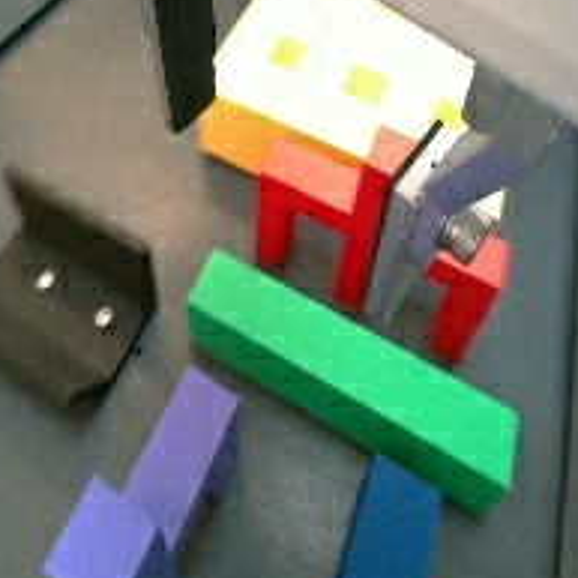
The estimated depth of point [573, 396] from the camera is 31.7 centimeters.
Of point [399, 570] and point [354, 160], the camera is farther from point [354, 160].
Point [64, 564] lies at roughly 15.8 centimeters from the camera.
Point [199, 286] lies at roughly 29.4 centimeters from the camera.
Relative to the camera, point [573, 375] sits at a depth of 33.5 centimeters.
